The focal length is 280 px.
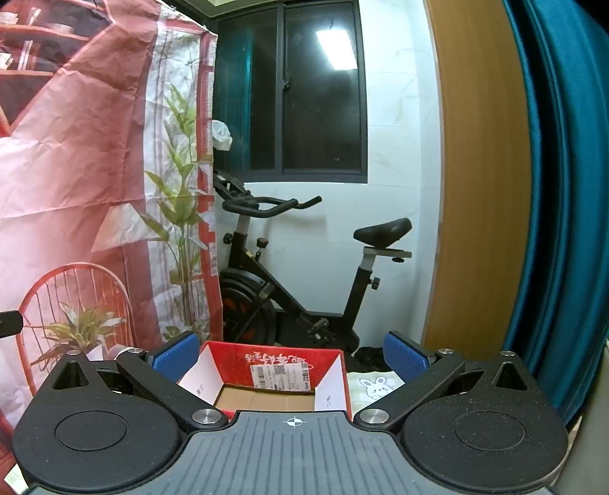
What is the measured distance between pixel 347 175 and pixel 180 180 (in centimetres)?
88.0

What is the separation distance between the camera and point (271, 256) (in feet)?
5.203

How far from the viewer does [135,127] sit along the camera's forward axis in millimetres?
710

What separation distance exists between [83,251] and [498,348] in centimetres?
129.3

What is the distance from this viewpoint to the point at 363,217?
1.401m

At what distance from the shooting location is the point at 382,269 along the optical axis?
142.4 cm

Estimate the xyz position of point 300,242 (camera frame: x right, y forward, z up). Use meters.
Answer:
(0.050, 1.524, 0.125)

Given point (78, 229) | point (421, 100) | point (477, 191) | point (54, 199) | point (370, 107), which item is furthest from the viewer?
point (370, 107)

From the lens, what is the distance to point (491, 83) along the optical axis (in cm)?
55.2

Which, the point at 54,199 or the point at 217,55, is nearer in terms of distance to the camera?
the point at 54,199

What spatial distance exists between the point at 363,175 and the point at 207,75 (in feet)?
3.033

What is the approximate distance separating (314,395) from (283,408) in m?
0.084

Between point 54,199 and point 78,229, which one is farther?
point 78,229

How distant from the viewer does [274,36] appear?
4.631 ft

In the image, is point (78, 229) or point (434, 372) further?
point (78, 229)

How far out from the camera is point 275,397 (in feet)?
1.985

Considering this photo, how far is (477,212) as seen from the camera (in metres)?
0.680

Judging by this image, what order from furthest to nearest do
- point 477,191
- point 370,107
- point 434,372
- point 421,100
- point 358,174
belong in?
point 358,174 → point 370,107 → point 421,100 → point 477,191 → point 434,372

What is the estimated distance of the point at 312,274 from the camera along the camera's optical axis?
5.039 ft

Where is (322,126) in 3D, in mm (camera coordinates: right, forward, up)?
(177, 1474, 795)

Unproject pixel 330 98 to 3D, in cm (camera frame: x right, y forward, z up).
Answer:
(22.6, 141.7, 96.4)

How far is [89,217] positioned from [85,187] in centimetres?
8.3

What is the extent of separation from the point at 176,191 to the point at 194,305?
46.4cm
